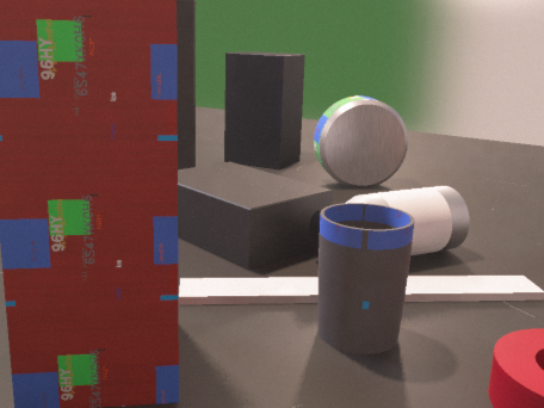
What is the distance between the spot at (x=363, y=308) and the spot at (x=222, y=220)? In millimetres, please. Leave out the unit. 137
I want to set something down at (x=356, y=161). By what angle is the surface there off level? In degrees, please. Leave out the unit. 90
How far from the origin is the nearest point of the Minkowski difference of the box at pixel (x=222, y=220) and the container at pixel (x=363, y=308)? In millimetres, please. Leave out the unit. 73
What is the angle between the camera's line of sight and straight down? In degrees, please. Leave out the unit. 74
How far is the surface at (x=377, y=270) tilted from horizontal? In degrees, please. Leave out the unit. 89
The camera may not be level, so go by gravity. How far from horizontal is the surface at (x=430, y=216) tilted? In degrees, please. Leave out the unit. 63
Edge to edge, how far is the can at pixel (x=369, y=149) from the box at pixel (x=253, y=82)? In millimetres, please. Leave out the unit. 54
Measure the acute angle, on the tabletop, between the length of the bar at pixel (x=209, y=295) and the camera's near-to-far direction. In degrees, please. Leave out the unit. 83
